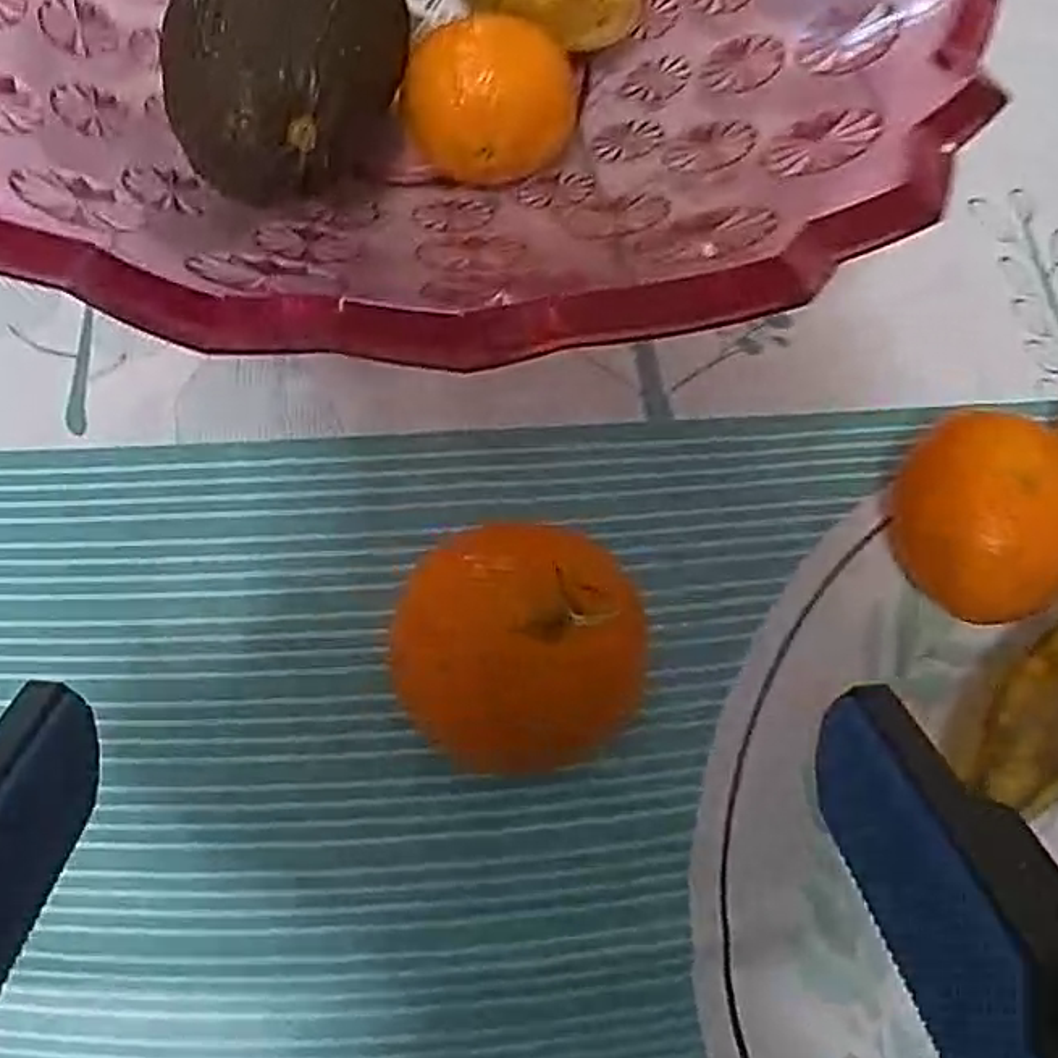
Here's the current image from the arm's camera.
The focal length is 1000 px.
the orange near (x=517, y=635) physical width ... 4.4 cm
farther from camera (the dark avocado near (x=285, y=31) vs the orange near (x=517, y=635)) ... the dark avocado
